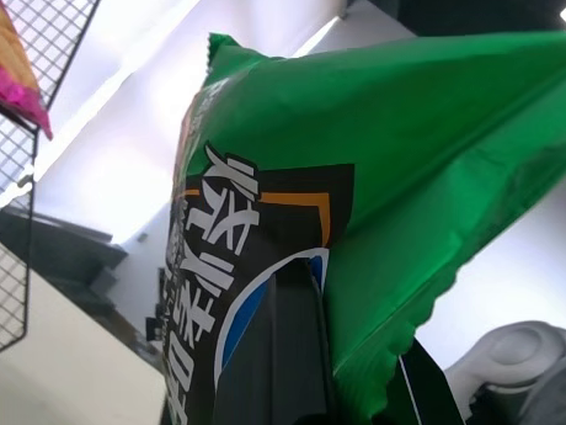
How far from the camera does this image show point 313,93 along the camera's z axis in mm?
94

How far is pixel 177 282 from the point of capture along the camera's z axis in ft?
0.473

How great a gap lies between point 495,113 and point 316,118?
1.35 inches

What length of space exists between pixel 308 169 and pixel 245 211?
26mm

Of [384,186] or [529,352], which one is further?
[529,352]

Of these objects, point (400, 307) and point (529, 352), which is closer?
point (400, 307)

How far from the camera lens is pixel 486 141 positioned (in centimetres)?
6.9

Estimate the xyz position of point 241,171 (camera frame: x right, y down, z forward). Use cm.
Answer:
(-1.0, -1.0, 11.9)

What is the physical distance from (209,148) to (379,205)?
6.4 cm

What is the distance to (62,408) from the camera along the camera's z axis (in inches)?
18.34

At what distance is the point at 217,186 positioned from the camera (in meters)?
0.130

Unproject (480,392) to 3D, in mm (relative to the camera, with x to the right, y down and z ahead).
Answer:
(137, 126, 332)

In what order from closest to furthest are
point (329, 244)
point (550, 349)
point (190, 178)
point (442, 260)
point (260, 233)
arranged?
point (442, 260)
point (329, 244)
point (260, 233)
point (190, 178)
point (550, 349)

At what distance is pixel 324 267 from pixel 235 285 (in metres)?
0.034

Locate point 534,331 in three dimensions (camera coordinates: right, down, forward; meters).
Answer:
(0.176, 0.084, 0.338)

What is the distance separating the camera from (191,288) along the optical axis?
13.4 centimetres

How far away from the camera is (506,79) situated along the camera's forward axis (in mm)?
70

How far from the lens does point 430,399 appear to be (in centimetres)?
6.8

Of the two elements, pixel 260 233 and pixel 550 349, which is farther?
pixel 550 349

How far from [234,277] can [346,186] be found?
0.140 feet

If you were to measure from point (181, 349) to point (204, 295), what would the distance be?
0.020 meters

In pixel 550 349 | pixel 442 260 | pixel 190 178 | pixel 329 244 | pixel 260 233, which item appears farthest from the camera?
pixel 550 349

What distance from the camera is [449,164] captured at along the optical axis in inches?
2.83
